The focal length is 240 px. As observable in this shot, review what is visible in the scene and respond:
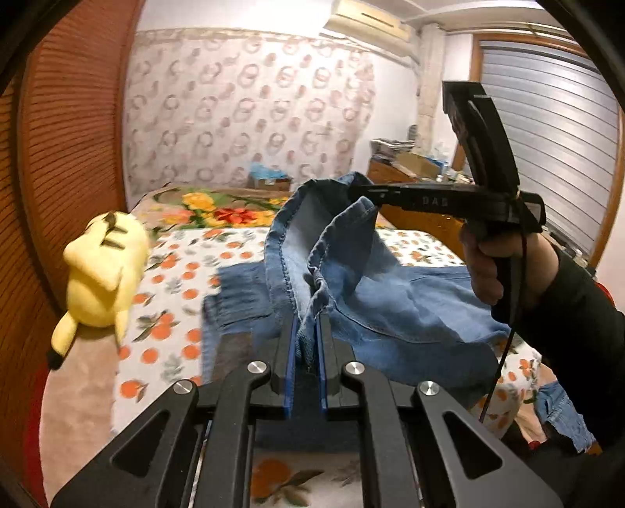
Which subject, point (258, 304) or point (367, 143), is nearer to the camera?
point (258, 304)

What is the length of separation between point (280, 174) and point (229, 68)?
108.6 cm

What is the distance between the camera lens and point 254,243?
0.43 meters

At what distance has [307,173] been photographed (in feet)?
7.06

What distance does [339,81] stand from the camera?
170.9 centimetres

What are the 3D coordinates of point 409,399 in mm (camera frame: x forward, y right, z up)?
(62, 32, -43)

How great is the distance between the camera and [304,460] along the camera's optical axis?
157 mm

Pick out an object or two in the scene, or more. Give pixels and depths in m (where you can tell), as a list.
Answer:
- fuzzy yellow plush [102, 274]: 0.405 m
- jeans [391, 297]

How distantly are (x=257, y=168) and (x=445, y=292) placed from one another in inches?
76.37

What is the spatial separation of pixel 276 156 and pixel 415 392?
7.197 ft

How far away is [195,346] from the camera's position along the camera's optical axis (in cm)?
23.8

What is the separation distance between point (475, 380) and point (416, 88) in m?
2.75

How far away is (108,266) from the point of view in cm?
42.9

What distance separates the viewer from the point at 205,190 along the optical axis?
130.0 centimetres

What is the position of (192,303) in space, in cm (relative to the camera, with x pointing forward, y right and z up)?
(29.0, -14.7, -5.2)

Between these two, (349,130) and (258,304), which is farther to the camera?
(349,130)

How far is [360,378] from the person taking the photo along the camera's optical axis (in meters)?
0.07

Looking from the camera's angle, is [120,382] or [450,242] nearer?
[120,382]
